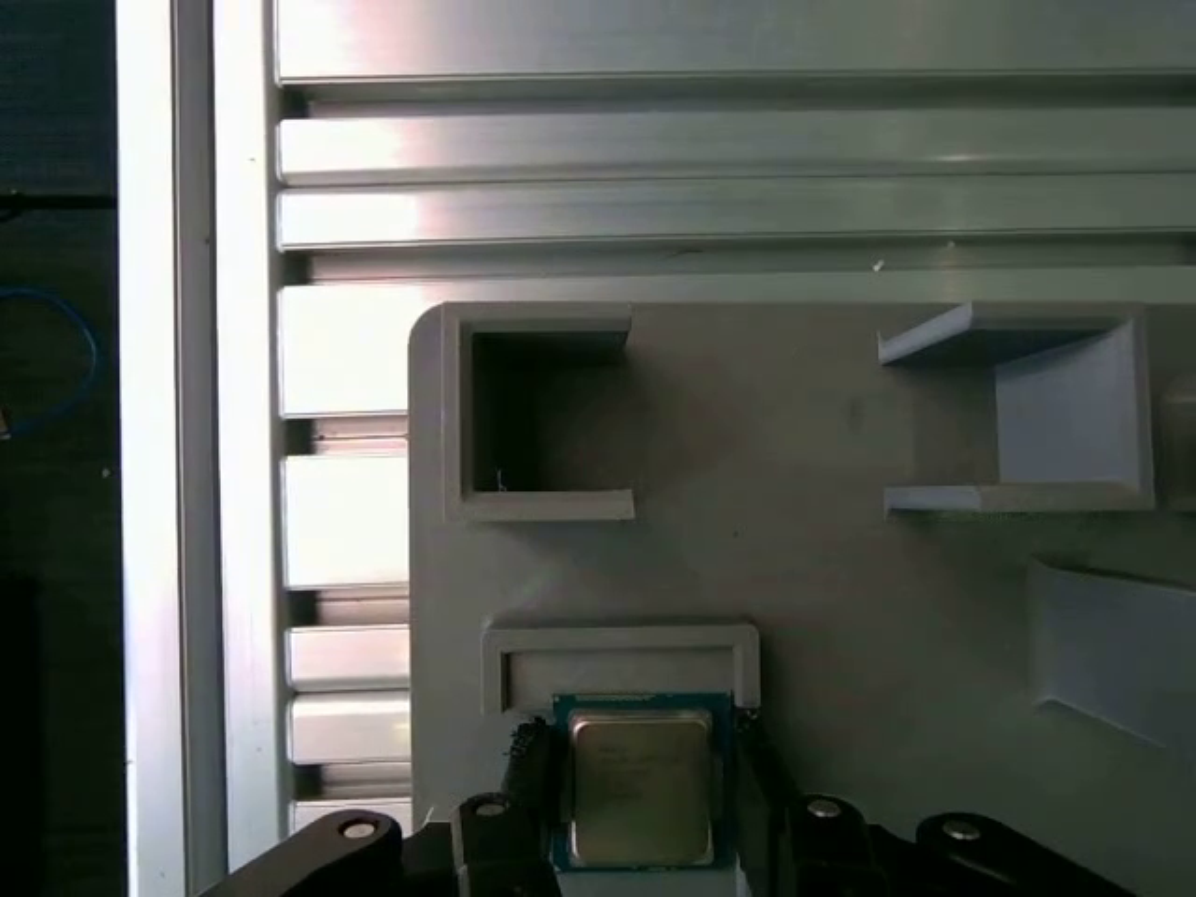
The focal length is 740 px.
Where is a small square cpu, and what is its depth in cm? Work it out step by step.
Pixel: (645, 770)
Edge pixels: (567, 783), (724, 783)
Span in the image = 724 - 567 = 157 px
Real span ≈ 3.2 cm
Depth = focal length * real span / span in the image = 740 * 3.2 / 157 = 15.1 cm
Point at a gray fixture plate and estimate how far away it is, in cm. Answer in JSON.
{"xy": [757, 430], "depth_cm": 16.9}
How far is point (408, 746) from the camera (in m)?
0.170
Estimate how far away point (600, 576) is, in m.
0.166
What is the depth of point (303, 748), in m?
0.170
